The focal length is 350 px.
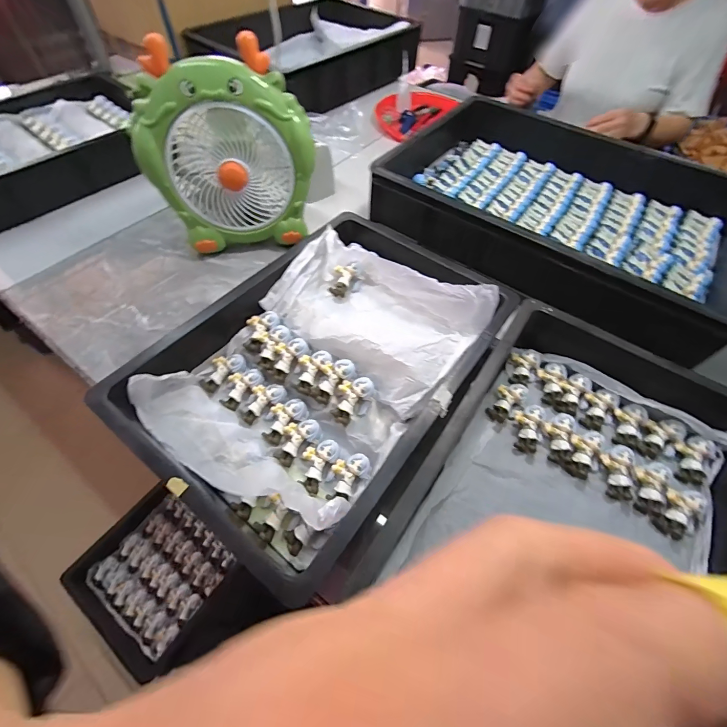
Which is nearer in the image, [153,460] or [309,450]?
[153,460]

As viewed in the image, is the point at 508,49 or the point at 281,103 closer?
the point at 281,103

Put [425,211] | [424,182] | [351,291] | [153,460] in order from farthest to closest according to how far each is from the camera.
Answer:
[424,182]
[425,211]
[351,291]
[153,460]

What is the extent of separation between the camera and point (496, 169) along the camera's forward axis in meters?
0.728

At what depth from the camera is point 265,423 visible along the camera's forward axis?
1.463ft

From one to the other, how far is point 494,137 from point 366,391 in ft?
2.303

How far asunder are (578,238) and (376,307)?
1.343ft

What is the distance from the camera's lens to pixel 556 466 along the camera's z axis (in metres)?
0.434

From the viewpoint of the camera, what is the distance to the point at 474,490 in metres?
0.415

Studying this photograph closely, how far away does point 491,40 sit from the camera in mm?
1938

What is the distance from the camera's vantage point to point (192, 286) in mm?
590

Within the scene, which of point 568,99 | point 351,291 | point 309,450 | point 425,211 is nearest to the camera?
point 309,450

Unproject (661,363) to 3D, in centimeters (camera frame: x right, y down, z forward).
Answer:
(36.1, 0.0, 42.1)

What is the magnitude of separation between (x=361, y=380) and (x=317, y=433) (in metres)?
0.083

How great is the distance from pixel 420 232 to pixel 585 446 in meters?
0.428

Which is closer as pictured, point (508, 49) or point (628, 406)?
point (628, 406)

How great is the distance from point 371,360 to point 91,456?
1934 mm

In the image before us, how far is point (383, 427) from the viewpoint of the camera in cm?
42.3

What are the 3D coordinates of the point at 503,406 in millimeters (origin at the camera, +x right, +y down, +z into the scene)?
(184, 56, 459)

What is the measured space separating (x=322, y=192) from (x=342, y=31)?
0.753 meters

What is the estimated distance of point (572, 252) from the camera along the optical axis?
495mm

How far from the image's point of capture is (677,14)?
813 millimetres

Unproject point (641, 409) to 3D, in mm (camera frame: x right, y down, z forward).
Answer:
(362, 60, 454)
